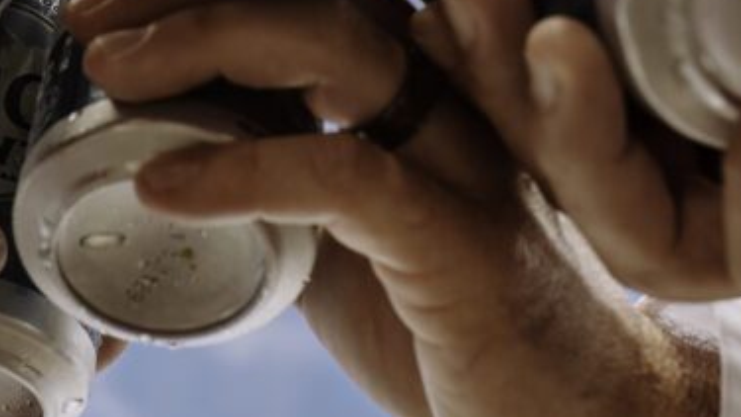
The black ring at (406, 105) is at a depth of 52 cm.
